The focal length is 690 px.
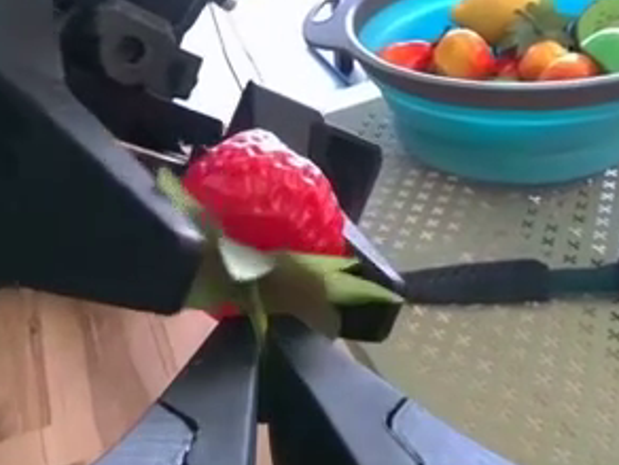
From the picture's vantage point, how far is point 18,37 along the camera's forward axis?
11.9 centimetres

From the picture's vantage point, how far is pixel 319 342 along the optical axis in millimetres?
93

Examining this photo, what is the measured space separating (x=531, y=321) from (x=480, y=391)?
47 millimetres

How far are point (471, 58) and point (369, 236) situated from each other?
114 millimetres

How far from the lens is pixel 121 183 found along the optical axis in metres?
0.094

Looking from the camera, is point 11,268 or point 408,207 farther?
point 408,207

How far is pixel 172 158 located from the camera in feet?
0.578

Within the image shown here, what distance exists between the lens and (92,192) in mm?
97

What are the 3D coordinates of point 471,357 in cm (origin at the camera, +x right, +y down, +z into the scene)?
(6.7, 5.3, 30.7)

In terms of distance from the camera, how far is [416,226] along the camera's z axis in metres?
0.378

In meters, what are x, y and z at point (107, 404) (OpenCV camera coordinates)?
(-0.148, 0.126, 0.487)

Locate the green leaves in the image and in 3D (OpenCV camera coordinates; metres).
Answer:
(285, 289), at (-0.004, 0.009, 0.114)

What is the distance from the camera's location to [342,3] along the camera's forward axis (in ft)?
1.403

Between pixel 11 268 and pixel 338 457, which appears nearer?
pixel 338 457

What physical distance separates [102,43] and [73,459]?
1.204ft

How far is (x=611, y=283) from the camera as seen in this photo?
12.98 inches

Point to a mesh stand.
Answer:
(571, 368)

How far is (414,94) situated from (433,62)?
57mm

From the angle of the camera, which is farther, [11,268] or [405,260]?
[405,260]
